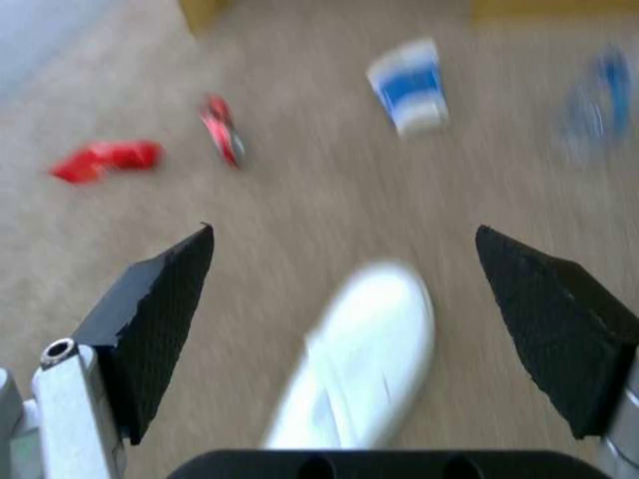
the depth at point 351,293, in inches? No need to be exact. About 12 in
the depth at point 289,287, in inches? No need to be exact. About 14 in
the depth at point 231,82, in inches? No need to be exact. About 23 in
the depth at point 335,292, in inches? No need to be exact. About 13 in
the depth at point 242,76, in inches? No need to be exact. About 23 in
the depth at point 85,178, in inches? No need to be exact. About 22 in
